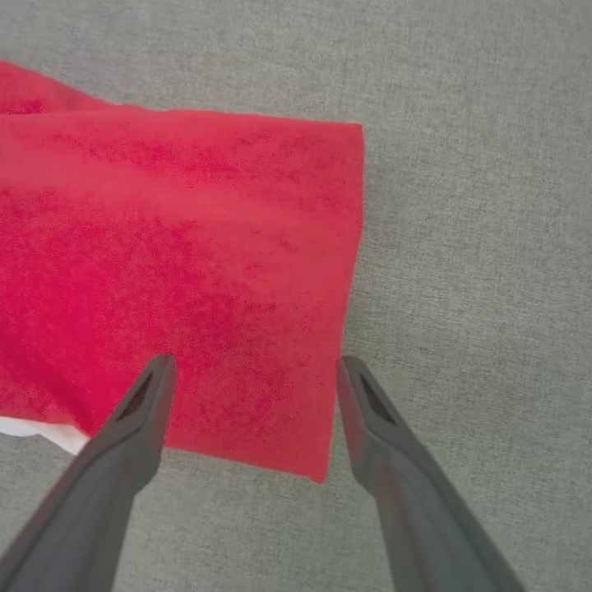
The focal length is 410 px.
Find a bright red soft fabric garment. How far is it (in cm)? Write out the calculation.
Position in the image: (43, 243)
Edge pixels: (24, 418), (72, 89)
Size in the image = sqrt((72 - 24)^2 + (418 - 89)^2) = 332 px
Actual size ≈ 13.2 cm
Distance from the camera = focal length * actual size / size in the image = 410 * 13.2 / 332 = 16.3 cm
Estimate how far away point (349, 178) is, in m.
0.150
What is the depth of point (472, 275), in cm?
17.1
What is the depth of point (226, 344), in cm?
14.8
